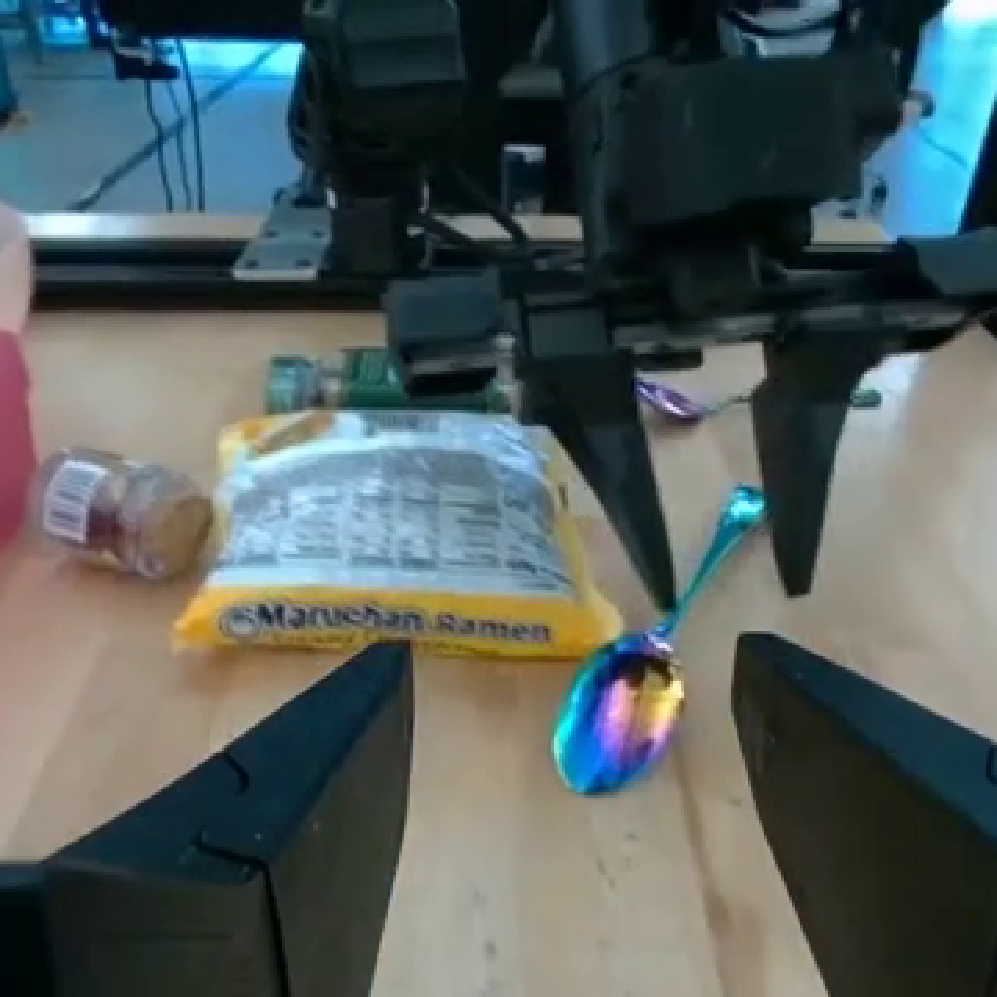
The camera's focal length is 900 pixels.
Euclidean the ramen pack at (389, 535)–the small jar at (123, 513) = 9.9 cm.
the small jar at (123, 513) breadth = 3.8 cm.
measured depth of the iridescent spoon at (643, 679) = 26.6 cm.
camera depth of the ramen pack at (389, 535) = 29.3 cm.
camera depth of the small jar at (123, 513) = 31.5 cm.
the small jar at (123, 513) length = 6.0 cm.
